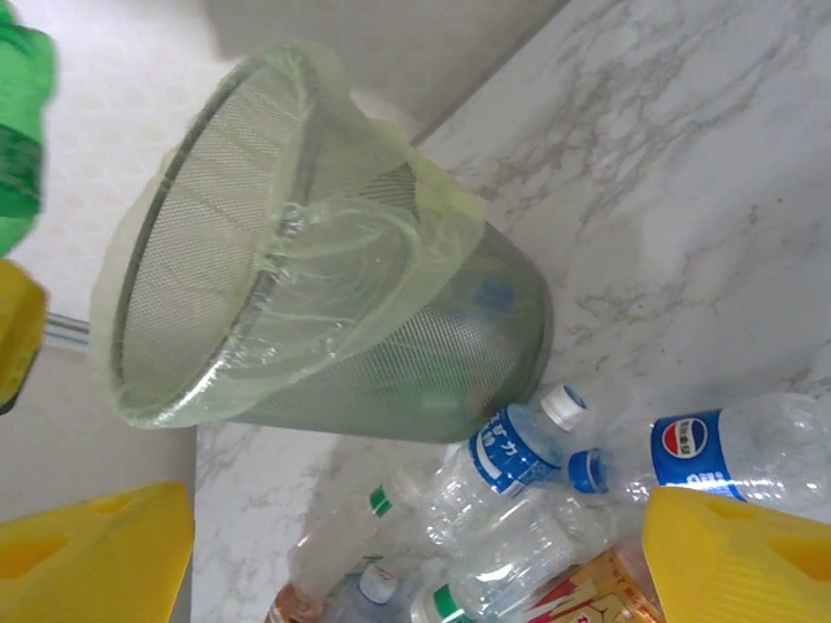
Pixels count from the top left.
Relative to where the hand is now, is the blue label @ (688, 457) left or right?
right
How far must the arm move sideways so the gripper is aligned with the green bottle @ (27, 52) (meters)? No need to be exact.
left 0.20 meters
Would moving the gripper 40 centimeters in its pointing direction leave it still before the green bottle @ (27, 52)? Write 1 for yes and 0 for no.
0
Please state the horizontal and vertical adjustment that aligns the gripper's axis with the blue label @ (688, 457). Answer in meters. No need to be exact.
right 0.16 meters / down 0.13 meters
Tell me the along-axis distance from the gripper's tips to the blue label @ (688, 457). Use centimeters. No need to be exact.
~17 centimeters
